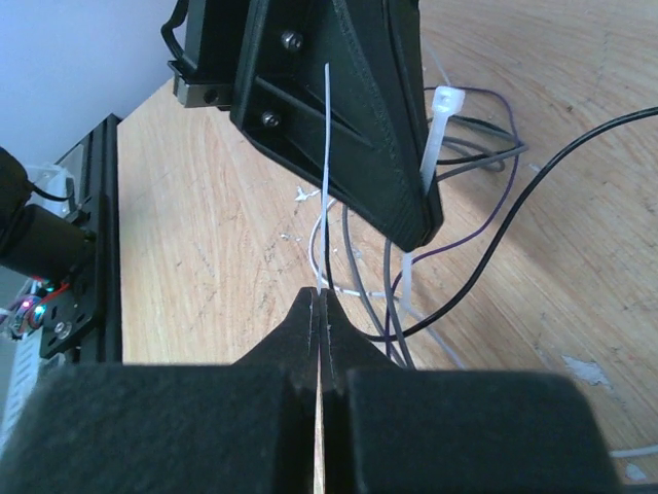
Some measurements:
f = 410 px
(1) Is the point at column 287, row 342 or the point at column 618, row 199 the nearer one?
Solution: The point at column 287, row 342
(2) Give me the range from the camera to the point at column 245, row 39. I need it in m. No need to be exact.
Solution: Approximately 0.14 meters
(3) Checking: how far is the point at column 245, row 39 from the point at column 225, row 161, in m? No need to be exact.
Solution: Approximately 0.25 meters
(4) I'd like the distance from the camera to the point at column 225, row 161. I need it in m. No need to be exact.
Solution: Approximately 0.38 meters
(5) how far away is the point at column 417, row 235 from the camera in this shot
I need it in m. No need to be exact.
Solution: Approximately 0.13 meters
